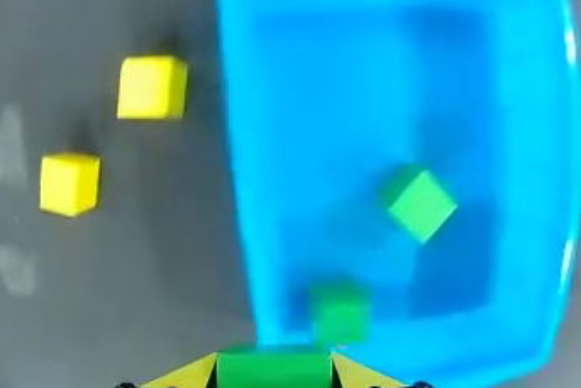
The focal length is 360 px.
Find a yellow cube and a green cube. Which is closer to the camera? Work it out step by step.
Yellow cube: at (153, 80), depth ≈ 16.9 cm
Green cube: at (341, 304), depth ≈ 20.1 cm
Compare the depths: 16.9 < 20.1
Closer to the camera: yellow cube
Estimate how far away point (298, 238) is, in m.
0.22
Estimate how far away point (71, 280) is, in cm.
23.8
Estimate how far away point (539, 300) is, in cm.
16.8
